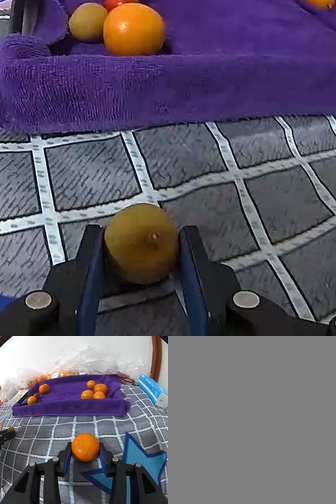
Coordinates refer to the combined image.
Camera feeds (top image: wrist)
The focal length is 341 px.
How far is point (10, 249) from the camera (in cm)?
11.7
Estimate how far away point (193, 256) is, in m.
0.098
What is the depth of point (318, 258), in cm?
12.5
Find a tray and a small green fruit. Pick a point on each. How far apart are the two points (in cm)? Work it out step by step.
Tray: pixel (202, 92), depth ≈ 15.2 cm
Small green fruit: pixel (142, 250), depth ≈ 10.6 cm
Difference in the image plane ≈ 6.5 cm
Depth difference = 15.2 - 10.6 = 4.6 cm
Straight-line distance = √(difference in the image plane² + depth difference²) = √(6.5² + 4.6²) = 8.0 cm
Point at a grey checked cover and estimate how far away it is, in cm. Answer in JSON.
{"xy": [285, 186], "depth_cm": 14.9}
